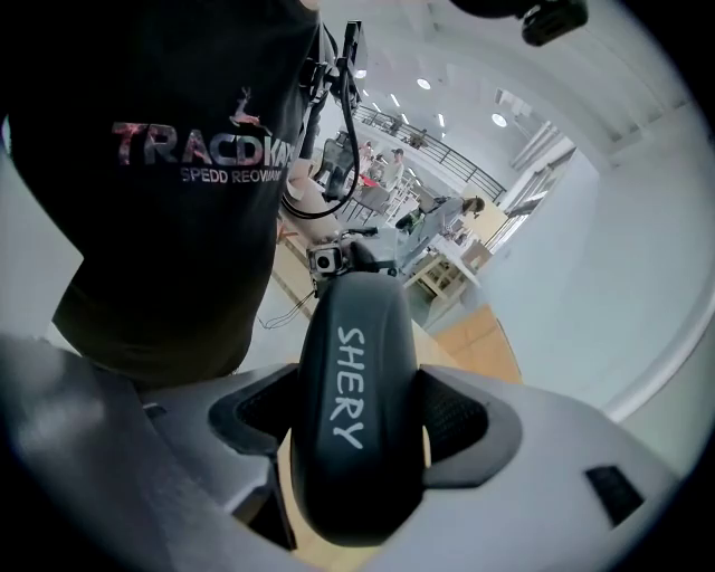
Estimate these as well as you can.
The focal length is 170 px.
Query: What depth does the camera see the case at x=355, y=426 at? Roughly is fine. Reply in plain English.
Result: 3 in from the camera.
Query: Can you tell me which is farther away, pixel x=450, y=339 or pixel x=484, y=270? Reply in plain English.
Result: Pixel x=484, y=270 lies farther out.
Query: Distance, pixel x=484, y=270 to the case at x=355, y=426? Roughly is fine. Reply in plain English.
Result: 95 in or so.
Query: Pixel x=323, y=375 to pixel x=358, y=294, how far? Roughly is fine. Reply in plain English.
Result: The distance is about 2 in.
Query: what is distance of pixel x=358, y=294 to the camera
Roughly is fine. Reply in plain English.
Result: The camera is 4 in from pixel x=358, y=294.
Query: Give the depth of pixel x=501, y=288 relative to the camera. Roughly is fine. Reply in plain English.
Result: Looks like 50 in.
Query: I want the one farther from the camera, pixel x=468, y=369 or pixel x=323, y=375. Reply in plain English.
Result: Pixel x=468, y=369 is the farther one.
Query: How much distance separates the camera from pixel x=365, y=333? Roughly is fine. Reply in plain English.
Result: About 4 in.
